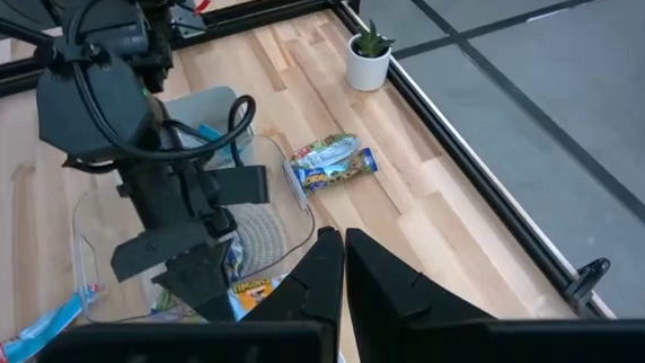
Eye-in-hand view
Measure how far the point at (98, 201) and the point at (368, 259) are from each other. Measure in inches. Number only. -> 23.0
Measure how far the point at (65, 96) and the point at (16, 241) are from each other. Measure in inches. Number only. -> 17.0
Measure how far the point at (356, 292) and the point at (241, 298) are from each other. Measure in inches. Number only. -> 14.9
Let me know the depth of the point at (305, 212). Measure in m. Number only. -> 0.543
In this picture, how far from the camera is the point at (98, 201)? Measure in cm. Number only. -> 54.9
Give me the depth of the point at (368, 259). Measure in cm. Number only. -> 8.4
